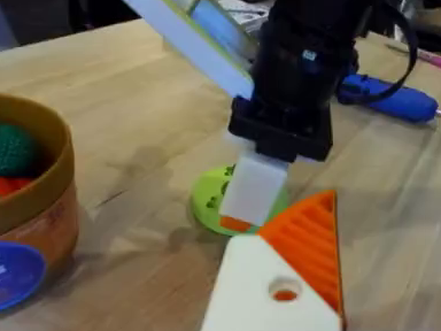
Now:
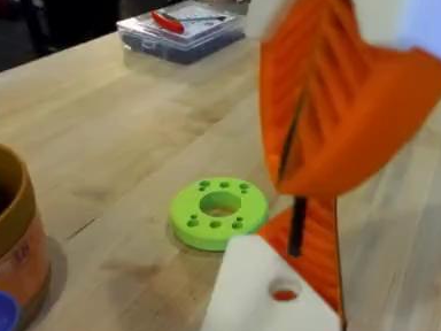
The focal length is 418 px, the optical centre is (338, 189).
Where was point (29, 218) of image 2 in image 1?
[68, 181]
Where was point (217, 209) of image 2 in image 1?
hidden
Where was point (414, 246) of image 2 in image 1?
[430, 257]
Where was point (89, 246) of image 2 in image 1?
[114, 217]
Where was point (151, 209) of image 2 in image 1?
[177, 189]
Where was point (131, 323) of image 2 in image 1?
[149, 296]
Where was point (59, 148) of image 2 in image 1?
[94, 120]
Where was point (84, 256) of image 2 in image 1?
[109, 226]
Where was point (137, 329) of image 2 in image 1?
[154, 302]
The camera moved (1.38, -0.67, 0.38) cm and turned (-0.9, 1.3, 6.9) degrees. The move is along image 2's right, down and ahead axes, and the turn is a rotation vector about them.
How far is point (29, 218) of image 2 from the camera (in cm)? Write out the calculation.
Match in image 1: (68, 181)
Lens distortion: small
Without the rotation = (68, 181) rotated by (0.9, -1.3, -6.9) degrees = (55, 208)
Parallax in x = 55 − 29 = 26 px
Pixels from centre = 55 − 338 = -283 px
Depth = (focal length × move right − pixels from centre × move ahead) / parallax = (418 × 1.38 − (-283) × 0.38) / 26 = (576.84 − (-107.54)) / 26 = 684.38 / 26 = 26.3 cm
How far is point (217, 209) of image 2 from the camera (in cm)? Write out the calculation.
Match in image 1: hidden, so can't triangulate
Estimated depth ≈ 41.1 cm
